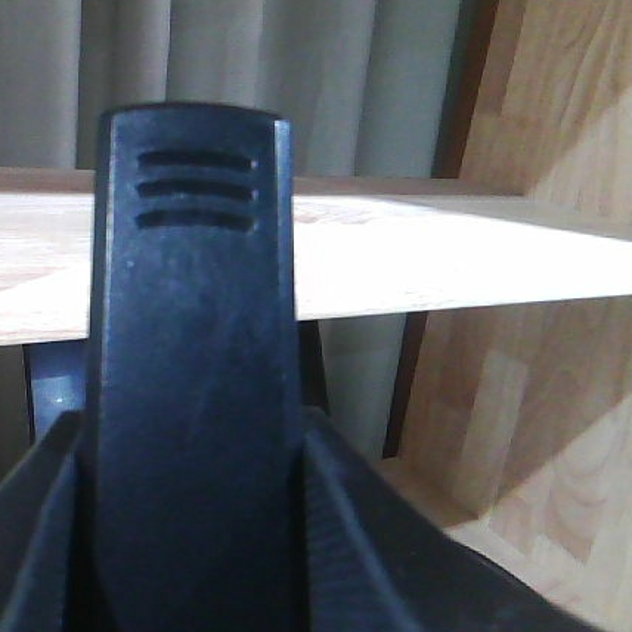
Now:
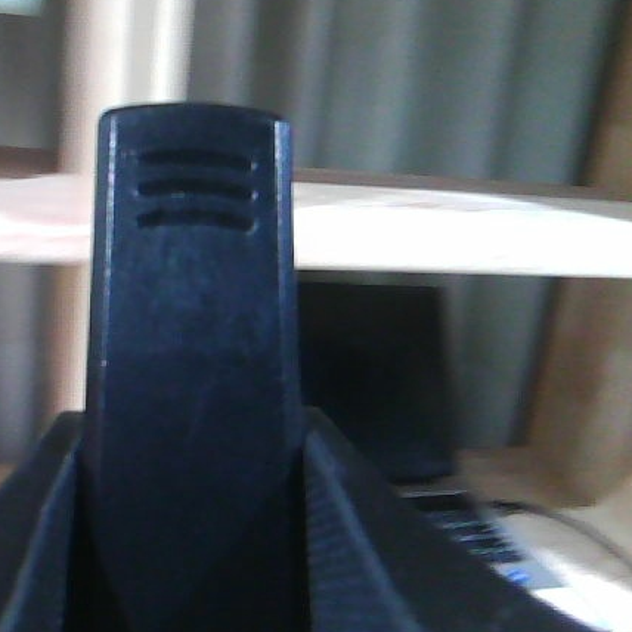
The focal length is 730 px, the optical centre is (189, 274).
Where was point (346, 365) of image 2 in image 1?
hidden
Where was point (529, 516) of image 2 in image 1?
hidden
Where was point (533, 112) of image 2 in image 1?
[394, 100]
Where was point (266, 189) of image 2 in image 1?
moved
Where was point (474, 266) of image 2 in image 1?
[386, 302]
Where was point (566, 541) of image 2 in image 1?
hidden
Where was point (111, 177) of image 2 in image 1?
moved
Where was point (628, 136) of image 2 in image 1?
[494, 125]
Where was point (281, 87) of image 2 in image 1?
[120, 74]
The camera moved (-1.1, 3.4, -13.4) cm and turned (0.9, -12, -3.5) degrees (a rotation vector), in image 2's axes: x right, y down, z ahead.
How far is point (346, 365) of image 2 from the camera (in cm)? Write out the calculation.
Same point in image 1: hidden, so can't triangulate
Depth ≈ 80.3 cm
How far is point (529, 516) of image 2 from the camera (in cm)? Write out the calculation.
Same point in image 1: hidden, so can't triangulate
Depth ≈ 79.0 cm
